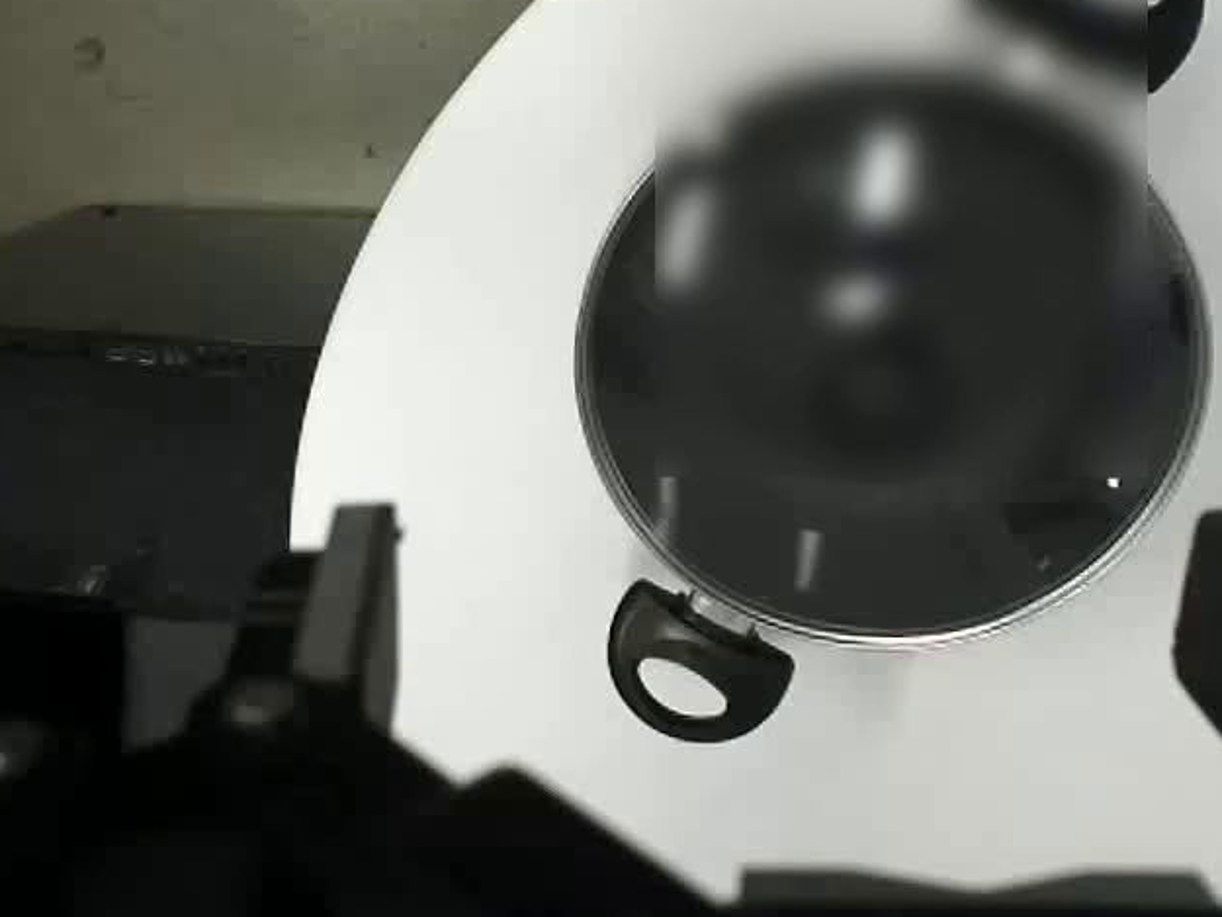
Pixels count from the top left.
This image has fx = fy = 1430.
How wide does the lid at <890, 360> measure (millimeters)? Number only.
247
